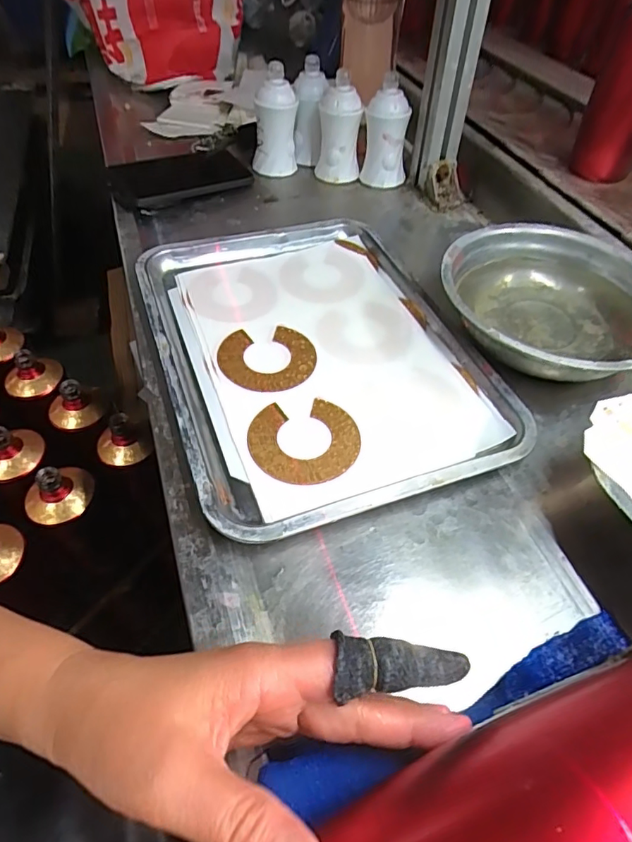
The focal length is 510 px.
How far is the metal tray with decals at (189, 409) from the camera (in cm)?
44.4
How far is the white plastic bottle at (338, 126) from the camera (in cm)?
64.6
